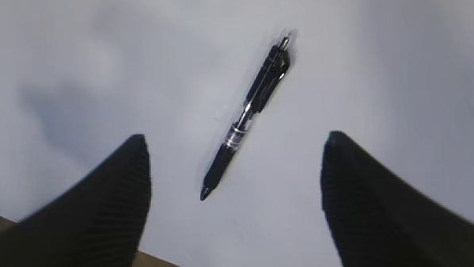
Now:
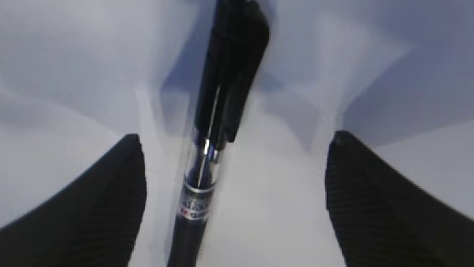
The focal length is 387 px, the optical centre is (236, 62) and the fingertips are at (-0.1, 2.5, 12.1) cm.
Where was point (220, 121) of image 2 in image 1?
[258, 97]
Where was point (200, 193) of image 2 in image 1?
[238, 132]
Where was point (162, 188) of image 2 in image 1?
[219, 129]
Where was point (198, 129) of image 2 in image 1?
[247, 96]
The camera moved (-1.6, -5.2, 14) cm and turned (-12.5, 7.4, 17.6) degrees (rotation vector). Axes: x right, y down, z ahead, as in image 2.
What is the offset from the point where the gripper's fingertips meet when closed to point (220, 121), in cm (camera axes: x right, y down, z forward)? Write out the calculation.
In image 1: (258, 97)
Lens distortion: small
With the camera's turn undone = (258, 97) rotated by (12.5, -7.4, -17.6) degrees = (205, 13)
Disparity in y = 13 - 121 = -108 px
Pixels from centre = 13 - 62 = -49 px
Depth = (focal length · move down - pixels from centre · move ahead) / disparity = (387 · (-5.2) - (-49) · 14) / (-108) = (-2012.4 - (-686)) / (-108) = -1326.4 / (-108) = 12.3 cm
Right of the camera = (x - centre x) · depth / focal length = (220 - 236) · 12.3 / 387 = -0.5 cm
Down from the camera = (y - centre y) · depth / focal length = (121 - 62) · 12.3 / 387 = 1.9 cm
Offset = (right, down, depth) - fingertips = (-0.5, 1.9, 12.3) - (-0.1, 2.5, 12.1) = (-0.4, -0.6, 0.2) cm
If I closed now, would that point be between the fingertips? yes
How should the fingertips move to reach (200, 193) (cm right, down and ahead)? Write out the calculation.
In image 1: (238, 132)
Lens distortion: small
With the camera's turn undone = (238, 132) rotated by (12.5, -7.4, -17.6) degrees = (197, 52)
Disparity in y = 52 - 193 = -141 px
Pixels from centre = 52 - 62 = -10 px
Depth = (focal length · move down - pixels from centre · move ahead) / disparity = (387 · (-5.2) - (-10) · 14) / (-141) = (-2012.4 - (-140)) / (-141) = -1872.4 / (-141) = 13.3 cm
Right of the camera = (x - centre x) · depth / focal length = (200 - 236) · 13.3 / 387 = -1.2 cm
Down from the camera = (y - centre y) · depth / focal length = (193 - 62) · 13.3 / 387 = 4.5 cm
Offset = (right, down, depth) - fingertips = (-1.2, 4.5, 13.3) - (-0.1, 2.5, 12.1) = (-1.1, 2.0, 1.2) cm
If I closed now, would that point be between the fingertips? no
